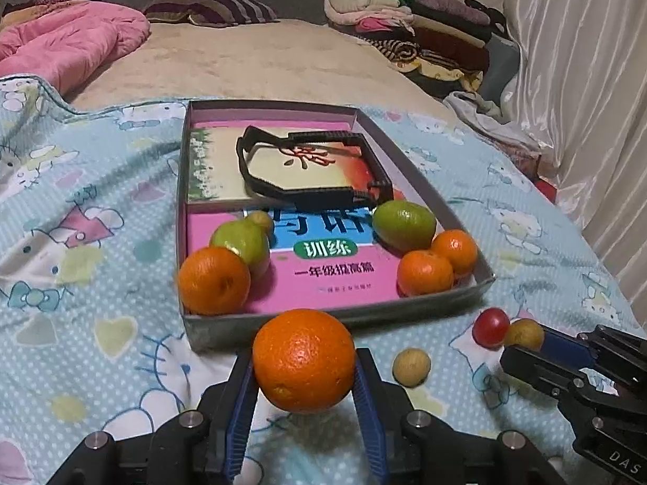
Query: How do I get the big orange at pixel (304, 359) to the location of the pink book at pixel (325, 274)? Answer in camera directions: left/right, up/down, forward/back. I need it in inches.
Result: right by 0.6, up by 1.1, forward by 5.0
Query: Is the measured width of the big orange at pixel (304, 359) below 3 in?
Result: Yep
